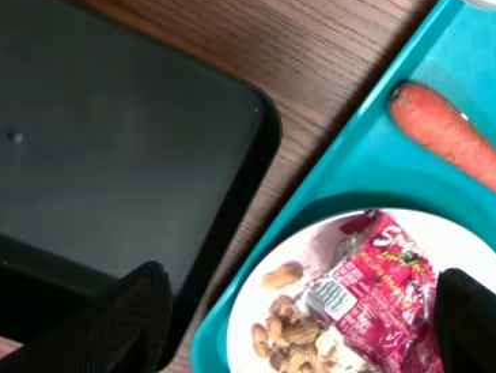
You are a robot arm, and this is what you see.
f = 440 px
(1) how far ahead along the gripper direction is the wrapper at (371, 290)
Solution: Ignoring sideways offset, the wrapper at (371, 290) is ahead of the fingertips along the approach axis by 12.6cm.
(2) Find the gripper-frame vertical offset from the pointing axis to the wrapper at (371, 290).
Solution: The up/down move of the end effector in its own frame that lines it up with the wrapper at (371, 290) is 13.2cm down.
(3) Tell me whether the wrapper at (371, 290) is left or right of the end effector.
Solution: Aligning the TCP with the wrapper at (371, 290) requires a shift to the right.
